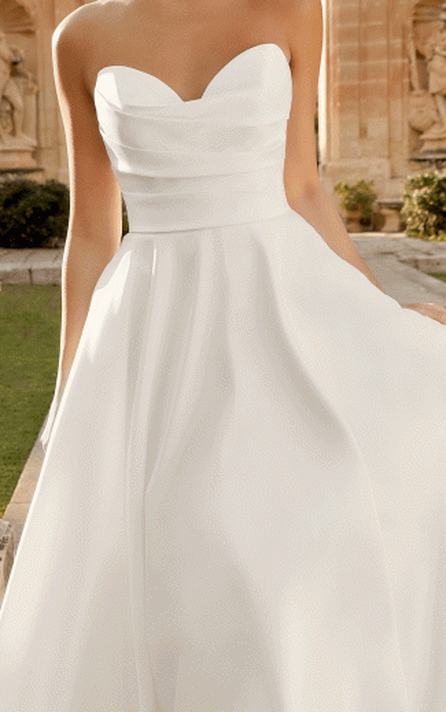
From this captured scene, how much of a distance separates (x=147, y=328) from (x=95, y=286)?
0.90 feet

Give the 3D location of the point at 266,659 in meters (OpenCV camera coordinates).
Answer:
(0.06, 0.45, 1.87)

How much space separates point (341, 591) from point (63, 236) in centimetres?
1557

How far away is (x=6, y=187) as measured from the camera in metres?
18.0

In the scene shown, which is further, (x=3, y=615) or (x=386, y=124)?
(x=386, y=124)

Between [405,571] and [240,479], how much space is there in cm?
31

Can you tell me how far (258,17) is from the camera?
220 cm

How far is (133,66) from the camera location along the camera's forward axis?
220 cm

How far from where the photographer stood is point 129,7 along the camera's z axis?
225 cm

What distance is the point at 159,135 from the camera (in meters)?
2.14

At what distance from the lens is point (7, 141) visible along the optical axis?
1969cm

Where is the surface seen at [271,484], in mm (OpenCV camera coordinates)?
(74, 200, 1980)

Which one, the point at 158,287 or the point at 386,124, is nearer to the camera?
the point at 158,287

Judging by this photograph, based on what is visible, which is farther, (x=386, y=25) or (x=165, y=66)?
(x=386, y=25)

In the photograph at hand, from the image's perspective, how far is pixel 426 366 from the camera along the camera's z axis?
2.20 metres

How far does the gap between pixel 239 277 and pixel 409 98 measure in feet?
60.4

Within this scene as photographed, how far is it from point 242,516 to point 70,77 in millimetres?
867

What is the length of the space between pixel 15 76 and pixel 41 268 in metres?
6.82

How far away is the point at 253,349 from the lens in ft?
6.91

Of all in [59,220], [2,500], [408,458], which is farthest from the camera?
[59,220]

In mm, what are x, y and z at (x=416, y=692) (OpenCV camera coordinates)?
(309, 537, 2021)

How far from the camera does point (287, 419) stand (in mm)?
2049

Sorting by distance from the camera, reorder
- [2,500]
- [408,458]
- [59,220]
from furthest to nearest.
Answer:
[59,220] → [2,500] → [408,458]
